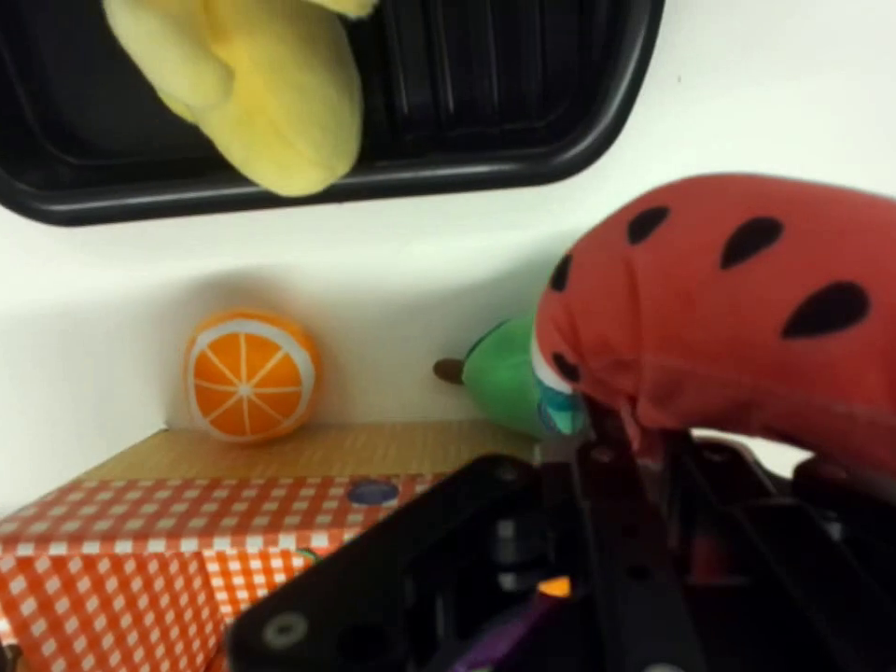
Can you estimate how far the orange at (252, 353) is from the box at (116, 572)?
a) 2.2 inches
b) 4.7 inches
b
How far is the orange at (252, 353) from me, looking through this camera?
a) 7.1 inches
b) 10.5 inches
b
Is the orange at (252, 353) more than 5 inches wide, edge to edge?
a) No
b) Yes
a
